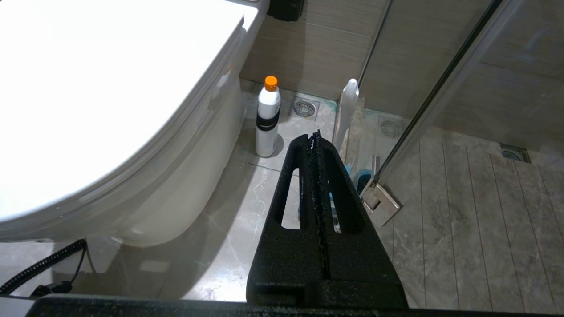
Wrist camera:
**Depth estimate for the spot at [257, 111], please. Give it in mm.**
671 millimetres

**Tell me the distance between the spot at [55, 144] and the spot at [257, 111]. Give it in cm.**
40.0 centimetres

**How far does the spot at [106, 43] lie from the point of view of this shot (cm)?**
44.4 centimetres

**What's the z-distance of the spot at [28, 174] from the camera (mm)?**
330 millimetres

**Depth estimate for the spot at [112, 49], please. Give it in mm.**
442 millimetres

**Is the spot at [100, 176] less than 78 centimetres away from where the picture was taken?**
yes

